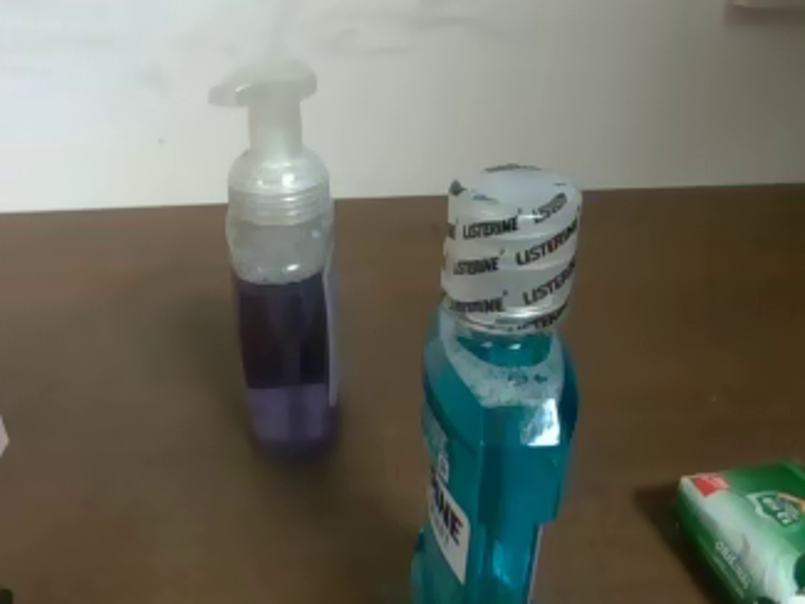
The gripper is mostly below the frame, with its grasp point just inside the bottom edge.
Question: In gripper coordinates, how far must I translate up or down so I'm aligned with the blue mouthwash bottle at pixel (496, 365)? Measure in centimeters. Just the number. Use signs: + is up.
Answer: -2.4

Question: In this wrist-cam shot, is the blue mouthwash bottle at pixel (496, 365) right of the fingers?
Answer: yes

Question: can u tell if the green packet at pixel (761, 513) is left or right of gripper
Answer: right

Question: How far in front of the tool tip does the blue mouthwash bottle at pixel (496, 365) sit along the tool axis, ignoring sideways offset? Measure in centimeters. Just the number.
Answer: 9.4

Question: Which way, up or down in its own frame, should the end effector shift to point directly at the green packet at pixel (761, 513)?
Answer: down

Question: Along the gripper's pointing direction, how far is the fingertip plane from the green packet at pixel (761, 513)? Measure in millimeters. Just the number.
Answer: 162

